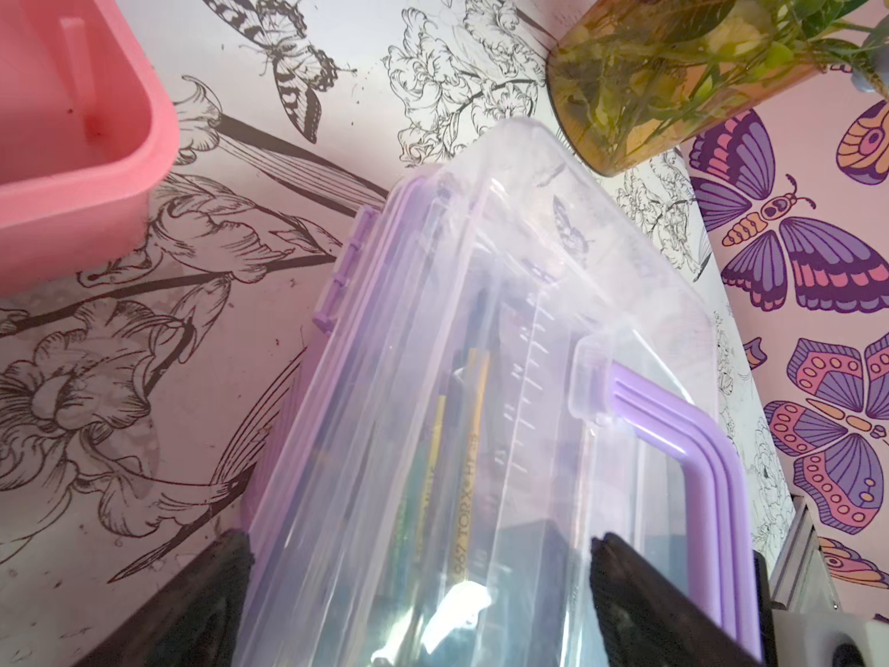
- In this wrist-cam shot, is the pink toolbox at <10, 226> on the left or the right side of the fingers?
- Left.
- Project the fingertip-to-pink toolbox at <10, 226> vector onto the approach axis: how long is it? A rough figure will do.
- 3 centimetres.
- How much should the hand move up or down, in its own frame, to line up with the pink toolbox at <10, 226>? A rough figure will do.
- 7 centimetres up.
